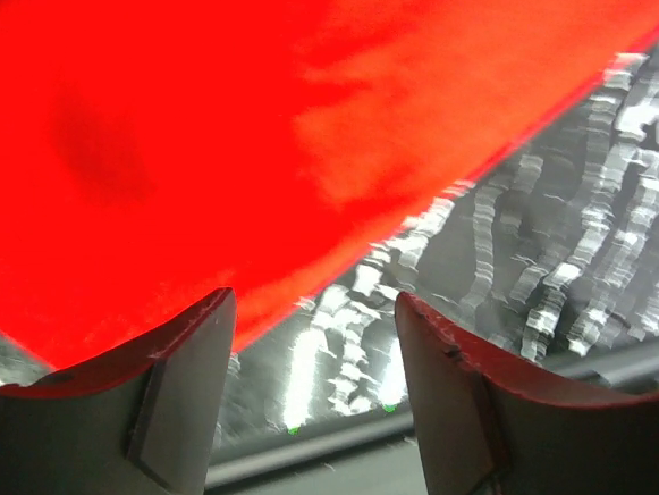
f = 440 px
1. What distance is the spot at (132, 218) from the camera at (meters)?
It's 0.151m away.
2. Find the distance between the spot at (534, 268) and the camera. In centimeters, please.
Close to 28.0cm.
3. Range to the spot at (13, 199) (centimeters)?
Roughly 13.2cm from the viewpoint.
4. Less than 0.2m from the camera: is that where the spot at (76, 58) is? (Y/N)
Y
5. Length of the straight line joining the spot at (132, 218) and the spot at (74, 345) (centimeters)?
Roughly 5.4cm.
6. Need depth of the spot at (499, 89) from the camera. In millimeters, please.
Close to 198mm.
